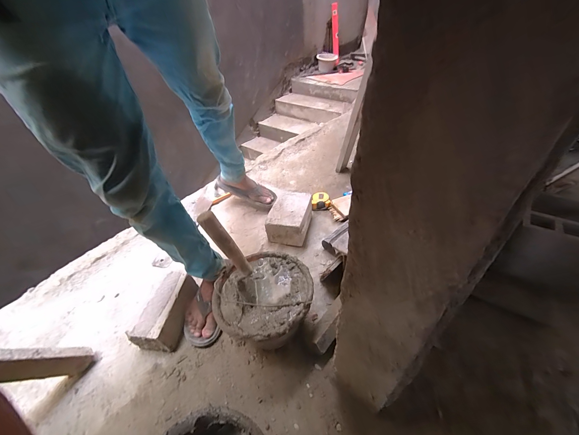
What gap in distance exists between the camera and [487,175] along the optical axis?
156mm

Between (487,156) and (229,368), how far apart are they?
69.3 centimetres

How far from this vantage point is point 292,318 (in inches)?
21.30

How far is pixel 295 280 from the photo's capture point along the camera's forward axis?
632 millimetres

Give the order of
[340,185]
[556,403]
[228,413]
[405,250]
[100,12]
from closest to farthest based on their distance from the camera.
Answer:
[405,250]
[100,12]
[228,413]
[556,403]
[340,185]

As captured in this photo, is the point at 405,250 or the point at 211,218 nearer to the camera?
the point at 405,250

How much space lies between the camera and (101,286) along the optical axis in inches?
33.35

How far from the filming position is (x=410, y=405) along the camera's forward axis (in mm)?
537

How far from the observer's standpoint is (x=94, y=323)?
2.420 ft

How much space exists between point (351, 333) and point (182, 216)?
1.423 ft

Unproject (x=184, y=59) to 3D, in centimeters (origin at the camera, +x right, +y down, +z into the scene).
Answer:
(-21.9, -33.0, 52.1)

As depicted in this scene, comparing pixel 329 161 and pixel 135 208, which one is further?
pixel 329 161

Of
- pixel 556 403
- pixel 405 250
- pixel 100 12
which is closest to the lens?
pixel 405 250

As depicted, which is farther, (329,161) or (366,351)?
(329,161)

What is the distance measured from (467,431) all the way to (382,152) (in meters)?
0.65

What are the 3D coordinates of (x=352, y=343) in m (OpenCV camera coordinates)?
(0.102, 0.204, 0.406)

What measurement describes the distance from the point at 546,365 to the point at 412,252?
67.5 centimetres

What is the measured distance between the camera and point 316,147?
144.3 centimetres

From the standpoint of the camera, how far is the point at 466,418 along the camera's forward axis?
0.52 metres

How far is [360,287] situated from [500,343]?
1.898 feet

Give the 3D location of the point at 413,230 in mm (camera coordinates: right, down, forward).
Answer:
(105, 11, 211)

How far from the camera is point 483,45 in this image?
12.4cm

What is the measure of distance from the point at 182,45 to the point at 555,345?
1.08 meters
